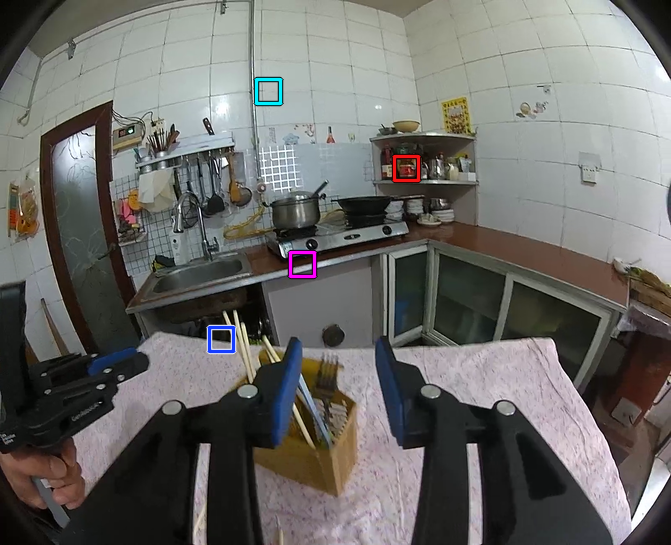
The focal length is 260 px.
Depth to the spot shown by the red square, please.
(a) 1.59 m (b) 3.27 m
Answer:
(a)
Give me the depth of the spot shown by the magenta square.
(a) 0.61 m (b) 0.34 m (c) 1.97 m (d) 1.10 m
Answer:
(d)
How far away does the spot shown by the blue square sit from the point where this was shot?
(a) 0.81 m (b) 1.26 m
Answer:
(b)
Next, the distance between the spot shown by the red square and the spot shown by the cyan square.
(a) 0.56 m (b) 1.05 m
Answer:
(b)
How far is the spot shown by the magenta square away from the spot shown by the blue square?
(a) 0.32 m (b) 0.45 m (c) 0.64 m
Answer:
(c)
